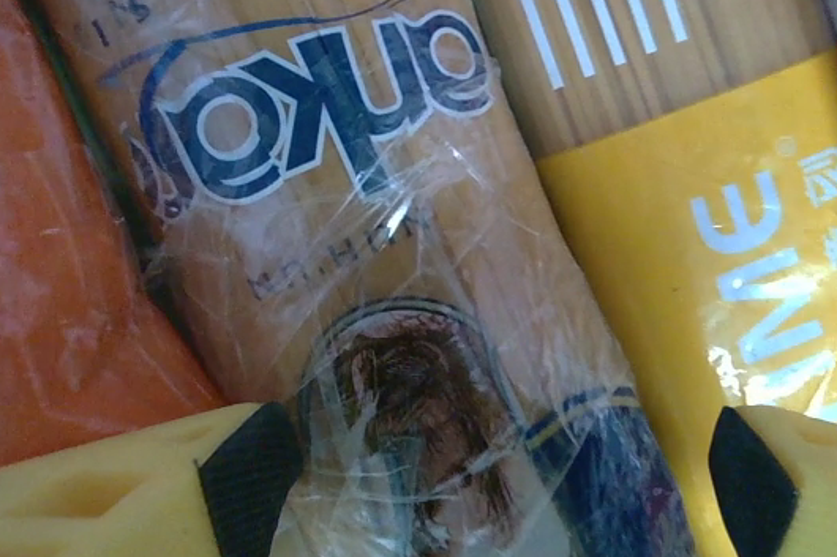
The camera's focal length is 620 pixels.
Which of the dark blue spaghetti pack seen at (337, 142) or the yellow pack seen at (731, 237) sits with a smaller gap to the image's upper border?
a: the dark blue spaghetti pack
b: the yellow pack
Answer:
a
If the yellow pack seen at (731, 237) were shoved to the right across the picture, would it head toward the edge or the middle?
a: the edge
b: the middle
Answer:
a
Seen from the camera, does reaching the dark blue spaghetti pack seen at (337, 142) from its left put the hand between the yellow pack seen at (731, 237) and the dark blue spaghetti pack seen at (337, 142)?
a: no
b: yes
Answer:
a
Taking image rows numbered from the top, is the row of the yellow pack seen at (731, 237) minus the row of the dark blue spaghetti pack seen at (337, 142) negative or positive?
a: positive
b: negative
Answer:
a
